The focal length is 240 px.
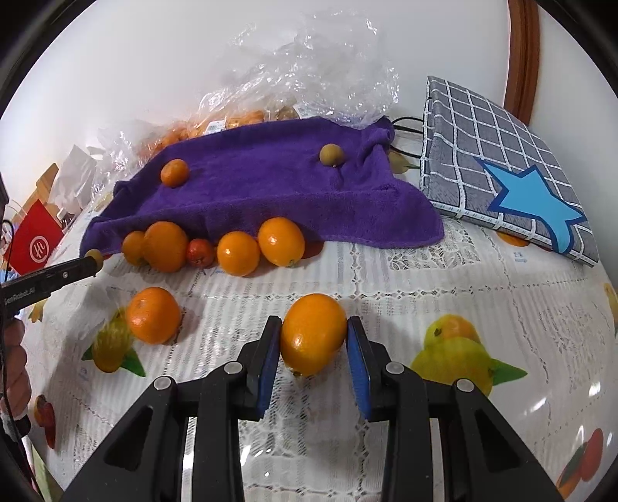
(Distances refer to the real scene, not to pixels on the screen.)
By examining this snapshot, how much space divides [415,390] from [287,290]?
0.110 m

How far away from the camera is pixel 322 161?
24.1cm

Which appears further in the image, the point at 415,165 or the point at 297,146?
the point at 297,146

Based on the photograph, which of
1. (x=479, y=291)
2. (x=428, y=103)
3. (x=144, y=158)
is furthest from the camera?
(x=144, y=158)

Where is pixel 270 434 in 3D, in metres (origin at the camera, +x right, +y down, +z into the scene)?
(-0.022, 0.087, 0.097)

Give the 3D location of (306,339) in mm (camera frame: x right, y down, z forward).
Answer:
(-3, 32, 98)

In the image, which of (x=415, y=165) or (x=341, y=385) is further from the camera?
(x=415, y=165)

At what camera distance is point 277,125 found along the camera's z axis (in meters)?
0.299

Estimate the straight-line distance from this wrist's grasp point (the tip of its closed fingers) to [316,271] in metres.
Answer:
0.047

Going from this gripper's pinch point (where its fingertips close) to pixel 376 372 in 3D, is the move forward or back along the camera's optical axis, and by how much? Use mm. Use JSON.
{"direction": "back", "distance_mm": 57}

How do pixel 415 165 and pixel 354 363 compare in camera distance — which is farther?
pixel 415 165

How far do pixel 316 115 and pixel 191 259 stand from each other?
0.870 ft

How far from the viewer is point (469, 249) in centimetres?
16.0

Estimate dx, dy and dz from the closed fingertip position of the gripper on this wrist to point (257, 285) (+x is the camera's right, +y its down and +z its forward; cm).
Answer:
(-4.0, -2.1, 3.3)

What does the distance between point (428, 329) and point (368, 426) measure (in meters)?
0.067

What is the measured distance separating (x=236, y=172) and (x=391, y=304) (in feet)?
0.771

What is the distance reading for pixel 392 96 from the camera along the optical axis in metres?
0.237

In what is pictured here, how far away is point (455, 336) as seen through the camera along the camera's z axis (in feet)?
0.402

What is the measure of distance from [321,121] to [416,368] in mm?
311

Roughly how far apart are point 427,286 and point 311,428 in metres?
0.113

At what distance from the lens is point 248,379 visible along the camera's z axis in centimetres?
6.9

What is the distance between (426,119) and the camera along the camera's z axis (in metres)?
0.270

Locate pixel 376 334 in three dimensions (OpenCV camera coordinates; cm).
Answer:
(3.7, 4.2, 13.1)

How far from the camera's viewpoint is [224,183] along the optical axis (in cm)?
25.2

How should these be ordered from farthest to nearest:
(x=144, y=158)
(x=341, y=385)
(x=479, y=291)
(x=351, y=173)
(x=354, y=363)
(x=144, y=158), (x=351, y=173), (x=479, y=291), (x=341, y=385), (x=354, y=363)

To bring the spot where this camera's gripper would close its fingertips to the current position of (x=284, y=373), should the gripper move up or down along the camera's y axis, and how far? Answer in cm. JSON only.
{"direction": "down", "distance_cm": 2.4}

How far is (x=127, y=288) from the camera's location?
0.565ft
